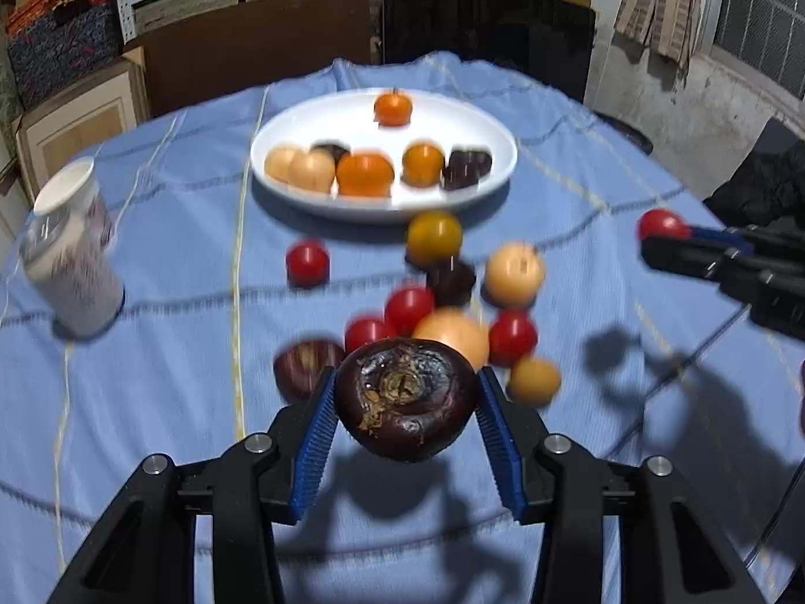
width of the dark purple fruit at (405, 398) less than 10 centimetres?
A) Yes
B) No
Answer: A) Yes
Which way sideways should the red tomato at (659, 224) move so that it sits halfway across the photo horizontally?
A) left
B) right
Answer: A) left
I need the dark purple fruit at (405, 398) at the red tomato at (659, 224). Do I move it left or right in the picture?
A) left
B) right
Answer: B) right
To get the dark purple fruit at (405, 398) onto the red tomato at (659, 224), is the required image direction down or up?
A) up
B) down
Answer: A) up
